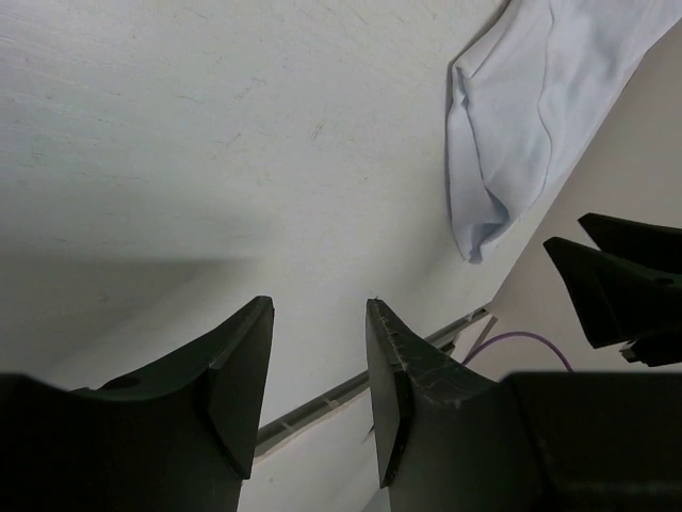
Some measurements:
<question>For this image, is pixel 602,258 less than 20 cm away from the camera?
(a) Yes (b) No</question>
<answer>(b) No</answer>
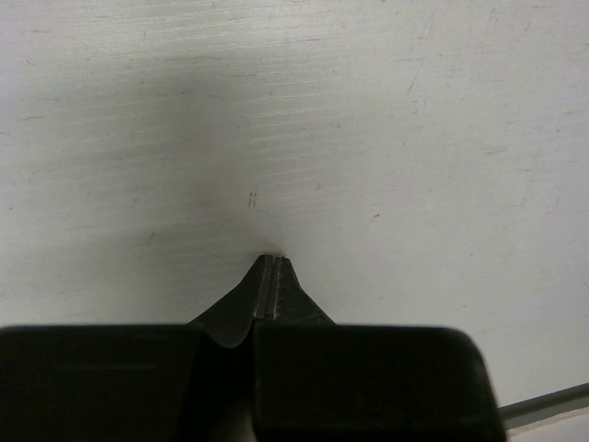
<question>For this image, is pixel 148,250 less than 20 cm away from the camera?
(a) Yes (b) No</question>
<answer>(a) Yes</answer>
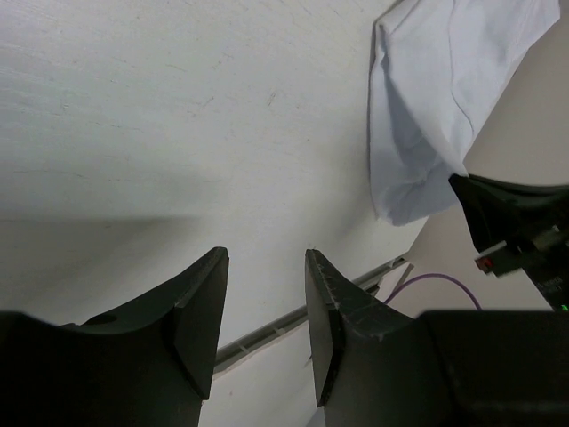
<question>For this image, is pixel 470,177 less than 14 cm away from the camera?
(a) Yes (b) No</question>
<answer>(b) No</answer>
